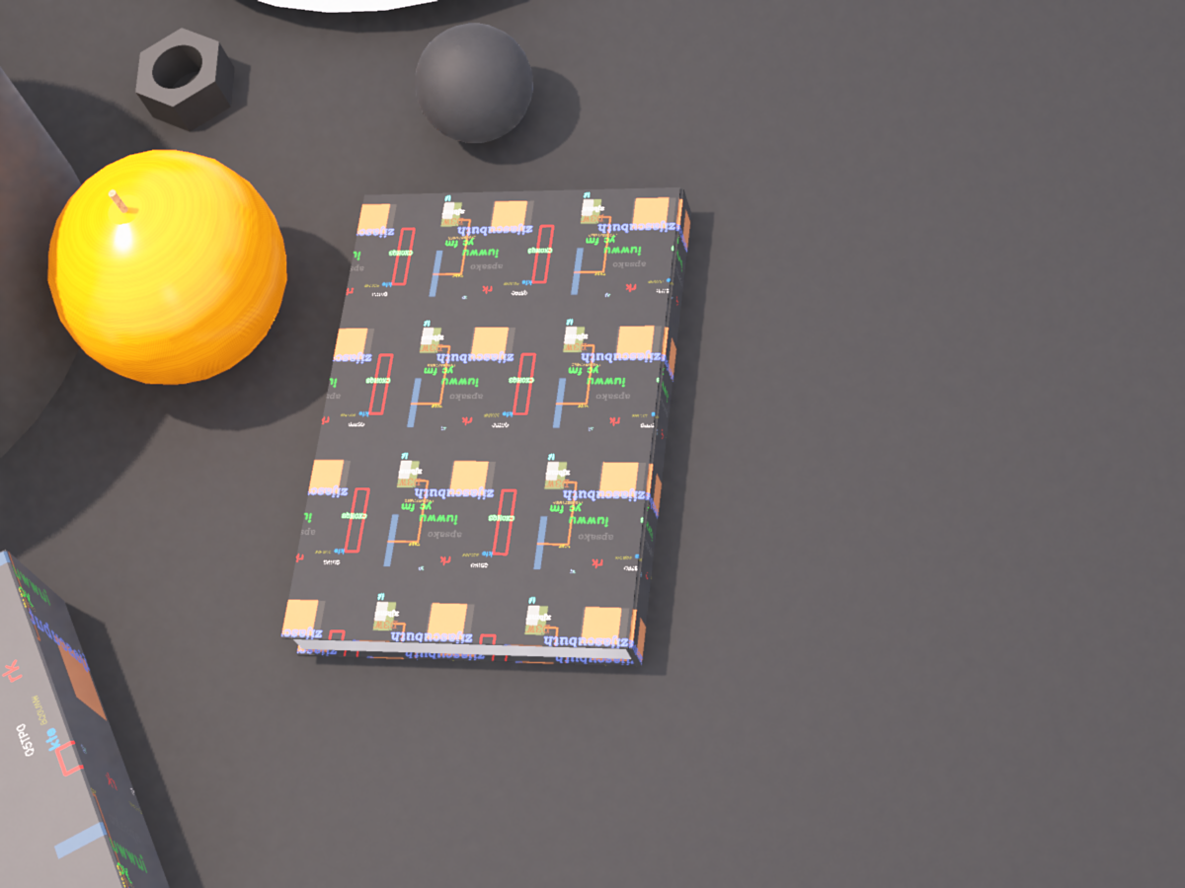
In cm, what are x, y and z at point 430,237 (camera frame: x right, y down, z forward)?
(-5.7, -7.3, 75.6)

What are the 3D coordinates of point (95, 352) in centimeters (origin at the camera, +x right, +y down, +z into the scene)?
(-16.9, -3.1, 73.1)

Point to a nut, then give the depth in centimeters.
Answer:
[177,64], 82.9 centimeters

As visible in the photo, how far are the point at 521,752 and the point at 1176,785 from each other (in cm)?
20.0

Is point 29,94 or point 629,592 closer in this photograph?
point 629,592

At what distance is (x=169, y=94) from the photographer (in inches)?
31.91

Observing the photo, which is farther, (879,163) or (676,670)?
(879,163)

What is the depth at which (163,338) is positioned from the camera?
0.717 m

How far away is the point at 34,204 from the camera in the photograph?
2.462 feet

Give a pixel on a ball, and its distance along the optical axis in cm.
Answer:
(473, 83), 75.4 cm

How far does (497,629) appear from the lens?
0.682 metres

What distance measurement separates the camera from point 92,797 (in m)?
0.653

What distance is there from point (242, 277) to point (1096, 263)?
285 millimetres

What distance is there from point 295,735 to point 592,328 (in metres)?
0.167

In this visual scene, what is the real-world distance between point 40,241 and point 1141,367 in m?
0.379

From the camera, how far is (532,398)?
0.717 meters

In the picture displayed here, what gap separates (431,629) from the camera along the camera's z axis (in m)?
0.687

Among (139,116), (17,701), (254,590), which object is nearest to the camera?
(17,701)

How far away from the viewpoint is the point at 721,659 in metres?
0.678
